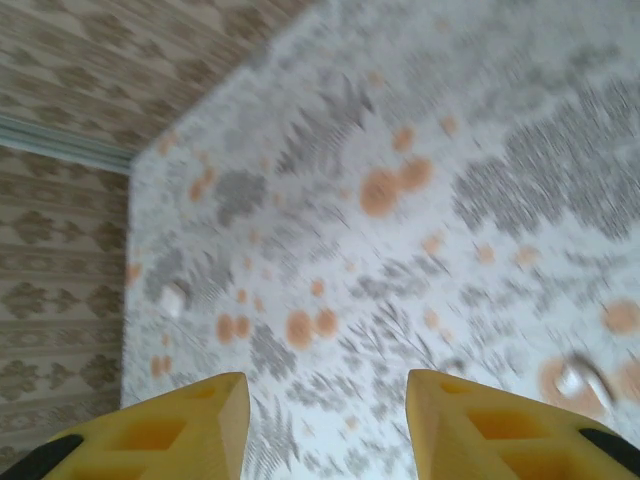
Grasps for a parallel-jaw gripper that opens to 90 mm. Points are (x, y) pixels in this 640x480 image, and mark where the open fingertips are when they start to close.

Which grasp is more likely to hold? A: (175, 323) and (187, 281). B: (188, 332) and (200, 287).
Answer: A

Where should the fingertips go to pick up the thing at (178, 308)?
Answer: [[170, 319], [185, 277]]

